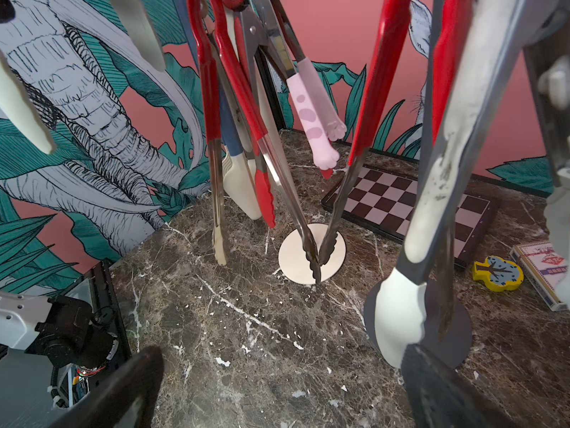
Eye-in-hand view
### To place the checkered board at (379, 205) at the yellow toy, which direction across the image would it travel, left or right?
right

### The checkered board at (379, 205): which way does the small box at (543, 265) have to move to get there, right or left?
left

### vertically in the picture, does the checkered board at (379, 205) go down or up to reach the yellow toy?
down

